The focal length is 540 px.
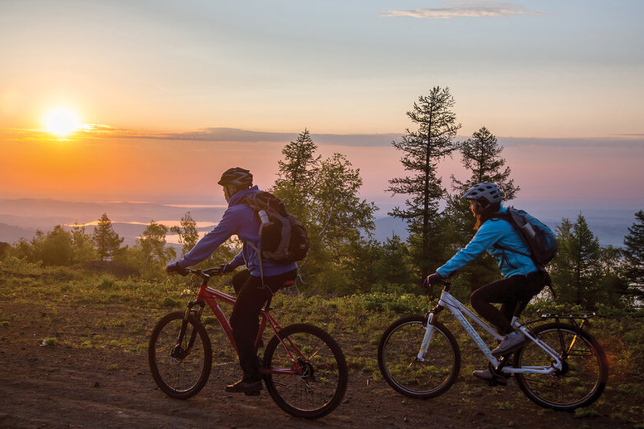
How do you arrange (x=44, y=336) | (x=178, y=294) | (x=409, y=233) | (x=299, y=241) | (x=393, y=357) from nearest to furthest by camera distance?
(x=299, y=241) < (x=393, y=357) < (x=44, y=336) < (x=178, y=294) < (x=409, y=233)

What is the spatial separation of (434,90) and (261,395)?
2196 inches

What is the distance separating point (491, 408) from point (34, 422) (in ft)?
16.5

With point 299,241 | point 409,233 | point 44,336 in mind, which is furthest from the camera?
point 409,233

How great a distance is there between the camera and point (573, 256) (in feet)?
207

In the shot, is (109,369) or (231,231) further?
(109,369)

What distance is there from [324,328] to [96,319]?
4.83 metres

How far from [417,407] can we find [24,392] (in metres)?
4.70

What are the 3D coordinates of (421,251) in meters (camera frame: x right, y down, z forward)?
(9.01, 3.43, 49.34)

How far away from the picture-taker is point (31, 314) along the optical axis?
11043mm

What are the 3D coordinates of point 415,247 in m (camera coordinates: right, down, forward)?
(8.57, 3.08, 49.82)

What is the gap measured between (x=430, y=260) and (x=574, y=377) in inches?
1705

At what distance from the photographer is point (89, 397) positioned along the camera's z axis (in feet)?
20.4

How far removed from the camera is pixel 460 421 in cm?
596

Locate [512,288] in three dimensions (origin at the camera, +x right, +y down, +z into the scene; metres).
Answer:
(2.14, 0.83, 6.12)

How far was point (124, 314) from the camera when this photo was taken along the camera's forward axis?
11.6 m

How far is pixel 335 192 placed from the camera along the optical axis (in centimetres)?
5871

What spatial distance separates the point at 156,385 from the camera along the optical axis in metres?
6.90

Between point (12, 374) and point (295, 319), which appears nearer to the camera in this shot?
point (12, 374)

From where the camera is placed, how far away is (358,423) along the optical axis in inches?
228

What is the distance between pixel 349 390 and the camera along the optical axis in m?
6.94

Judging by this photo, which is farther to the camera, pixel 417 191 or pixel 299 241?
pixel 417 191

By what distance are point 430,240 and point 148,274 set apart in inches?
1301
